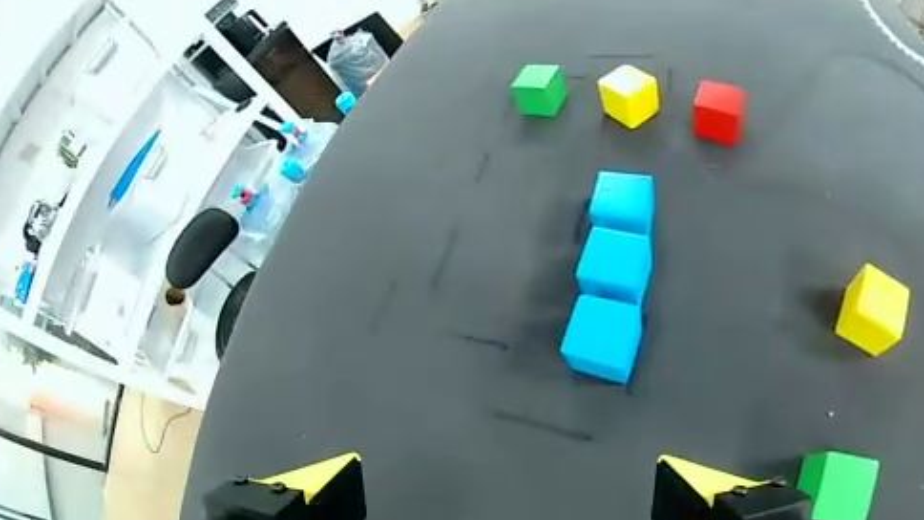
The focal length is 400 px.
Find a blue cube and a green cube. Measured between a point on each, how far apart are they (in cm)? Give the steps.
Blue cube: at (600, 343), depth ≈ 17.4 cm
Green cube: at (537, 86), depth ≈ 25.9 cm
Gap across the image ≈ 17.9 cm
Depth gap = 25.9 - 17.4 = 8.5 cm
Distance = √(gap across the image² + depth gap²) = √(17.9² + 8.5²) = 19.8 cm
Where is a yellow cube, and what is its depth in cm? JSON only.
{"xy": [627, 90], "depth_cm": 22.8}
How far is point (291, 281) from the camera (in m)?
0.31
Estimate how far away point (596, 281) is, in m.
0.19
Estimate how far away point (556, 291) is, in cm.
22.5
